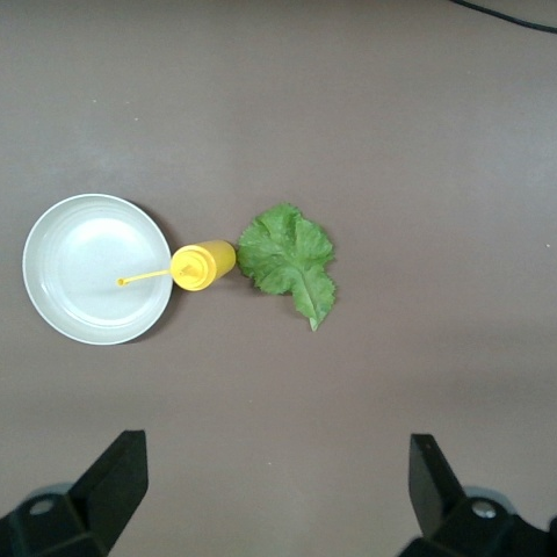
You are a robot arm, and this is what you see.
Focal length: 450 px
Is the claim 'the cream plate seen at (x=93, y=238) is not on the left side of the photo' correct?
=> No
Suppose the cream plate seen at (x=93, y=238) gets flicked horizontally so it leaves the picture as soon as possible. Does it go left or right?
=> Left
